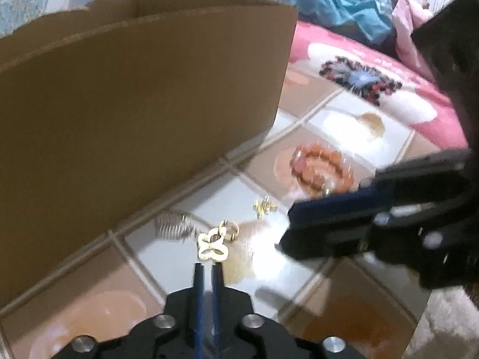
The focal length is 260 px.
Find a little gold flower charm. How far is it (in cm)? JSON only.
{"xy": [211, 248], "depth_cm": 14.7}
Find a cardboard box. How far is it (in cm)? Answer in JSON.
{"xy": [65, 123], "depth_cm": 8.7}
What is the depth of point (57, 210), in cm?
11.1
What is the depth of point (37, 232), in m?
0.108
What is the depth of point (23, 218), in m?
0.097
